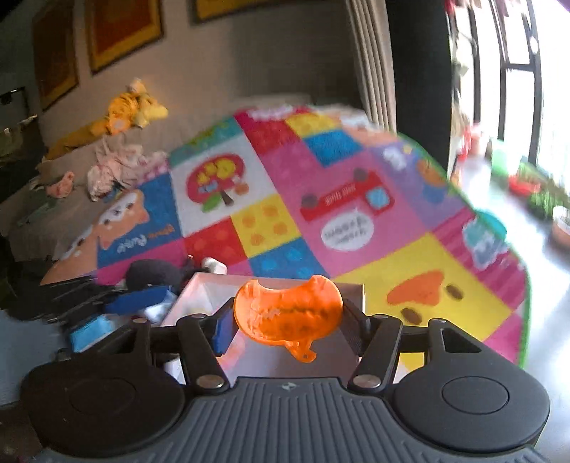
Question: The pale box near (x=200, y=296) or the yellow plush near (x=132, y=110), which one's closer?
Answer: The pale box

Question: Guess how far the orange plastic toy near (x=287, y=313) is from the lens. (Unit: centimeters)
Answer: 12.6 centimeters

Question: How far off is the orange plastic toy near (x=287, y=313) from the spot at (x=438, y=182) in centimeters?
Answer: 44.7 centimeters

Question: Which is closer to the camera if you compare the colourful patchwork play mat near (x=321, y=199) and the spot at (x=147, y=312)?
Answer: The spot at (x=147, y=312)

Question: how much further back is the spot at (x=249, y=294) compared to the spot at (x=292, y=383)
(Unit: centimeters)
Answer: 7.1 centimeters

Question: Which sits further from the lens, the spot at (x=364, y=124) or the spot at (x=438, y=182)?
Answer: The spot at (x=364, y=124)

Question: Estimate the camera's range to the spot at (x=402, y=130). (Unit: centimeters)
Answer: 93.6 centimeters

